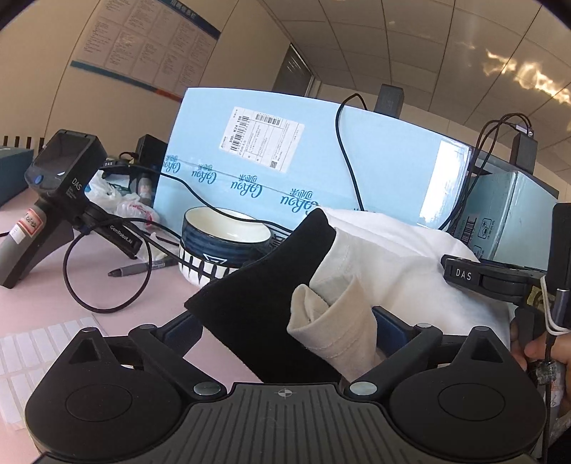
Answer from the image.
Q1. Is it the grey marker pen at [143, 268] or point [277, 85] that's closer to the camera?
A1. The grey marker pen at [143, 268].

Q2. From where this photo was taken, how far away is point [180, 210]?
A2. 44.2 centimeters.

Q3. What's the z-distance of the navy-striped ceramic bowl at [223, 243] from the camera?
A3. 28.5 centimeters.

Q4. From the camera's point of view, is point [146, 280] or point [441, 116] farther away?
A4. Point [441, 116].

Q5. Compute the depth of point [422, 180] in camera coordinates.
A5. 28.5 centimeters.

Q6. What's the depth of point [218, 349] in this frame?
A6. 22.3 centimeters.

Q7. At what distance from the camera does point [115, 289] appear?
A7. 24.3 centimeters.

Q8. Estimate the distance that separates the navy-striped ceramic bowl at [223, 243] and the grey marker pen at [143, 268].
A8. 11.7 centimeters.

